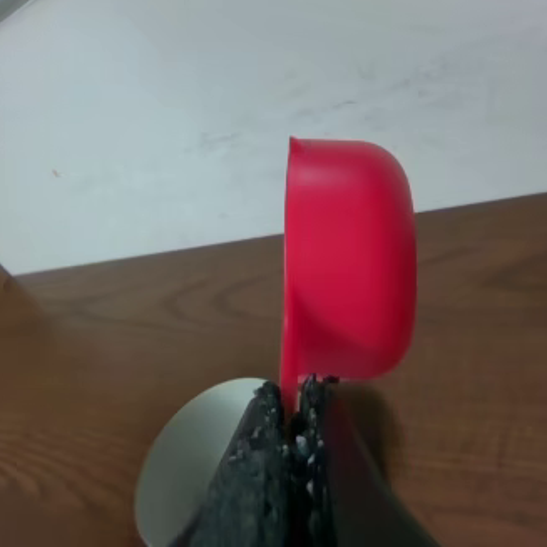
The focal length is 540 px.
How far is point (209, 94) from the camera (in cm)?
57.3
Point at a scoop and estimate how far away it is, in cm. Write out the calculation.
Location: (348, 211)
Opposite edges: (346, 377), (354, 141)
Span in the image = sqrt((354 - 346)^2 + (377 - 141)^2) = 236 px
True span ≈ 4.7 cm
Distance from the camera = focal length * true span / span in the image = 540 * 4.7 / 236 = 10.8 cm
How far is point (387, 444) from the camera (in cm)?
38.5
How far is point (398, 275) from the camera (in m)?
0.101
